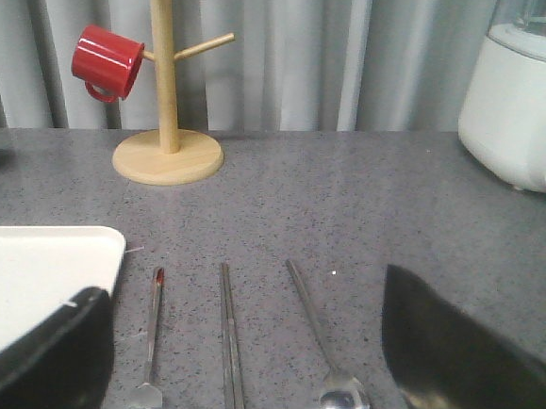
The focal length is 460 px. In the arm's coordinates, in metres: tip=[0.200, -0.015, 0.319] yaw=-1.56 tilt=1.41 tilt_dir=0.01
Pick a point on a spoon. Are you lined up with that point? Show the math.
Spoon: at (345, 407)
Going straight down, the gripper lands: below the image
Offset right in the image ≈ 0.062 m
Offset up in the image ≈ 0.123 m
Image right, in the arm's axes = (cos(yaw), sin(yaw)) = (cos(-1.56), sin(-1.56)) = (0.011, -1.000)
Image up, in the arm's axes = (-sin(yaw), cos(yaw)) = (1.000, 0.011)
Move = offset right × image right + offset up × image up = 0.062 × (0.011, -1.000) + 0.123 × (1.000, 0.011) = (0.124, -0.061) m
Goal = tip + move = (0.200, -0.015) + (0.124, -0.061) = (0.324, -0.076) m
Length of the move = √(0.124² + (-0.061)²) = 0.138 m
Lined up (within 0.02 m)? 0.138 ≥ 0.02, so no
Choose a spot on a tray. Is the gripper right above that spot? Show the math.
Tray: at (8, 275)
Going straight down, the gripper lands: below the image
Offset right in the image ≈ -0.225 m
Offset up in the image ≈ 0.248 m
Image right, in the arm's axes = (cos(yaw), sin(yaw)) = (cos(-1.56), sin(-1.56)) = (0.011, -1.000)
Image up, in the arm's axes = (-sin(yaw), cos(yaw)) = (1.000, 0.011)
Move = offset right × image right + offset up × image up = -0.225 × (0.011, -1.000) + 0.248 × (1.000, 0.011) = (0.246, 0.228) m
Goal = tip + move = (0.200, -0.015) + (0.246, 0.228) = (0.446, 0.213) m
Length of the move = √(0.246² + 0.228²) = 0.335 m
Lined up (within 0.02 m)? 0.335 ≥ 0.02, so no
